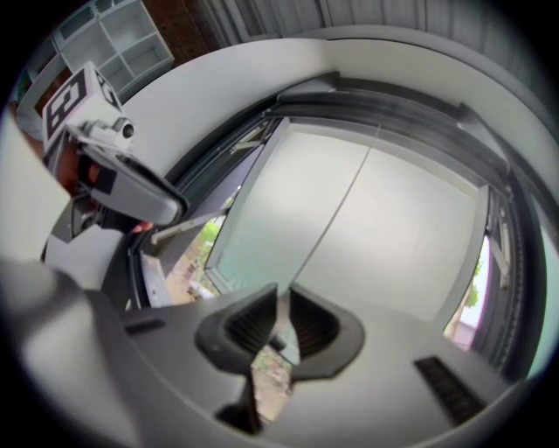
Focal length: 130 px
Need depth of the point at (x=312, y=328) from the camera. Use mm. 73 mm
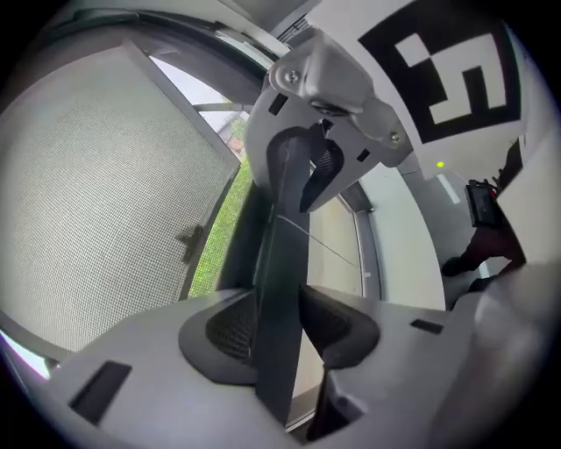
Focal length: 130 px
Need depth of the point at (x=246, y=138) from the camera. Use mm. 88 mm
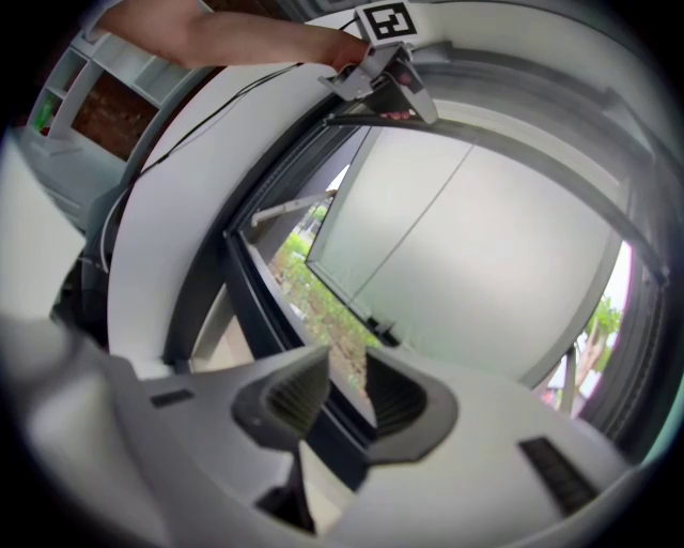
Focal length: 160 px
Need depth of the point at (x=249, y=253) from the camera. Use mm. 327 mm
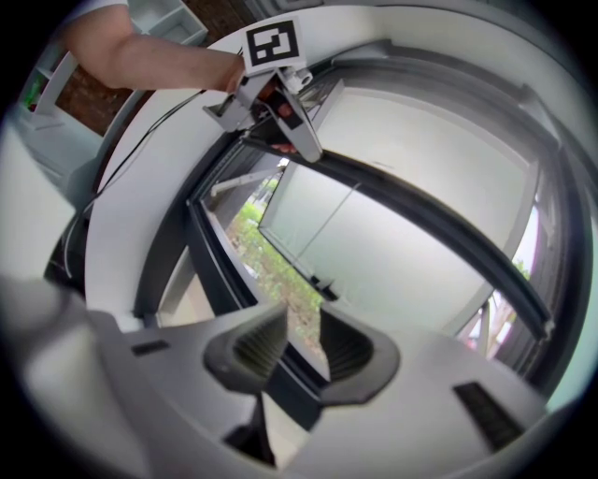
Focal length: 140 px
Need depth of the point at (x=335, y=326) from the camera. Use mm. 76 mm
